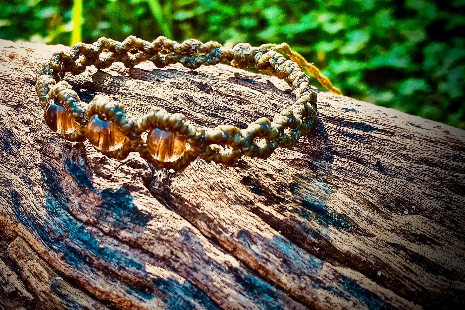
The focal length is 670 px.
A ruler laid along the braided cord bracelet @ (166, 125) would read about 66 millimetres.
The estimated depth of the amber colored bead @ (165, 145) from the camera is 140 millimetres.
